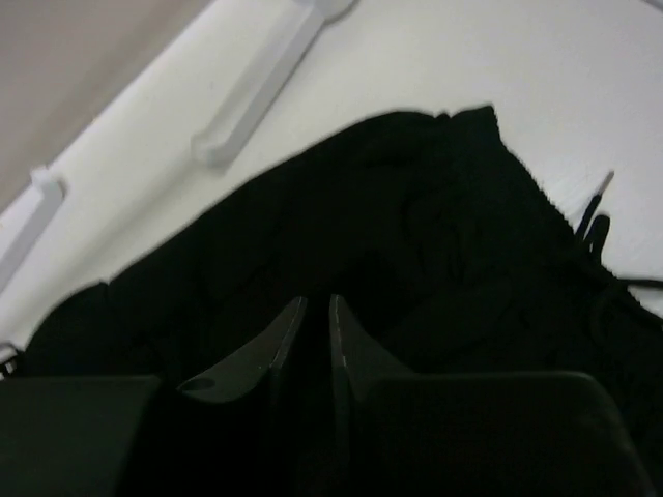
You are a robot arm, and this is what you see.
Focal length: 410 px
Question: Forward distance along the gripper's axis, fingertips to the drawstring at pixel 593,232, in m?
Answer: 0.083 m

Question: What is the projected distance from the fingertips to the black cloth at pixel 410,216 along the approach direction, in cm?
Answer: 10.2 cm

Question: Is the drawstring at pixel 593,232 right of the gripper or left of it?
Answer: right

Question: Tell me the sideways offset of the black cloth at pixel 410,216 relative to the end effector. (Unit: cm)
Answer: right: 5.4 cm

